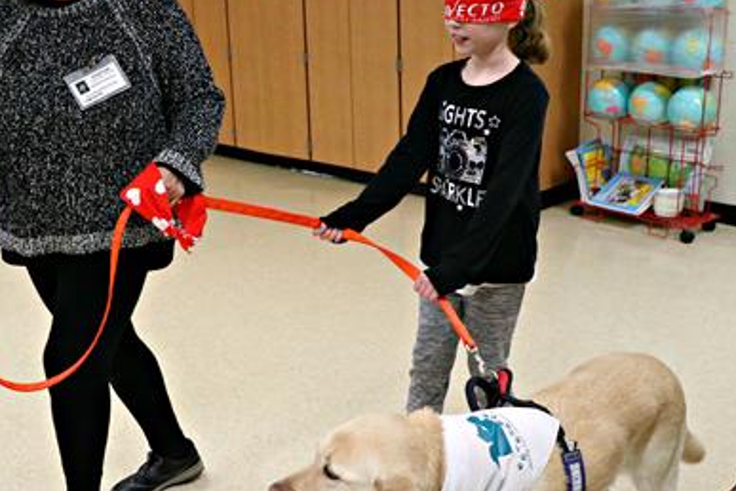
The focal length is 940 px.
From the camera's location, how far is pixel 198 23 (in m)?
7.06

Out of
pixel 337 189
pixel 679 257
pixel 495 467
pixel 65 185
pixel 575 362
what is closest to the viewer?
pixel 495 467

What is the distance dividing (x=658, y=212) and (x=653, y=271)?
612 millimetres

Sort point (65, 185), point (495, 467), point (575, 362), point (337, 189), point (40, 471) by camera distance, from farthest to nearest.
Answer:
point (337, 189)
point (575, 362)
point (40, 471)
point (65, 185)
point (495, 467)

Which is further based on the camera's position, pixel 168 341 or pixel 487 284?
pixel 168 341

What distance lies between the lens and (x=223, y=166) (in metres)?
7.01

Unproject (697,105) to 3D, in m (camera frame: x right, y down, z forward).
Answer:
(1.60, -0.68, 4.71)

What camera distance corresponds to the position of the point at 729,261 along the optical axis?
4495 mm

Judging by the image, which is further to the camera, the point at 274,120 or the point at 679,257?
the point at 274,120

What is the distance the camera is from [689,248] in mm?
4721

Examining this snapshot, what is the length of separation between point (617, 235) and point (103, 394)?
342 cm

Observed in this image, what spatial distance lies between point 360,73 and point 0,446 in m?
3.71

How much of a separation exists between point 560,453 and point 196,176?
944 millimetres

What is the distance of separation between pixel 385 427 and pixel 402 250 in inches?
128

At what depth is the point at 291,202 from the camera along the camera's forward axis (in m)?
5.90

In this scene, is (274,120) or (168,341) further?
(274,120)

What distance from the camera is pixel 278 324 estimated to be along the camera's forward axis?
3.84 metres

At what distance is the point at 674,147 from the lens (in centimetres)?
504

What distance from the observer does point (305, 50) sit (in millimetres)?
6314

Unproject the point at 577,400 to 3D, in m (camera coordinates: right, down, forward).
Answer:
(0.42, 0.31, 1.91)

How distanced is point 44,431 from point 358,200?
4.74ft

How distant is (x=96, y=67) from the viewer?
6.46ft

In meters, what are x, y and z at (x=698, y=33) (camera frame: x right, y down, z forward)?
(1.59, -1.02, 4.68)
